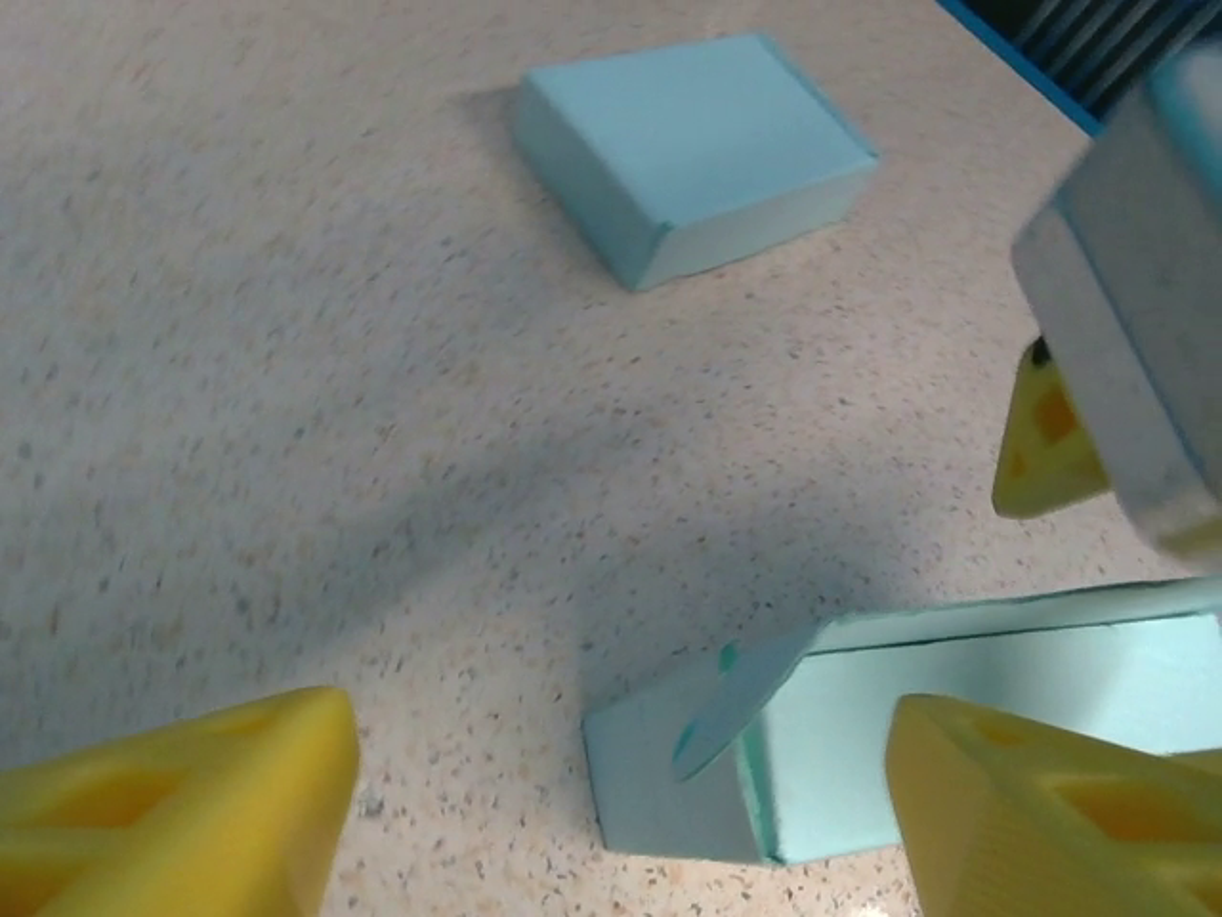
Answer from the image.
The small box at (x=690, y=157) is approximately 11.1 cm in width.
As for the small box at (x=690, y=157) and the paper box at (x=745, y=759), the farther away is the small box.
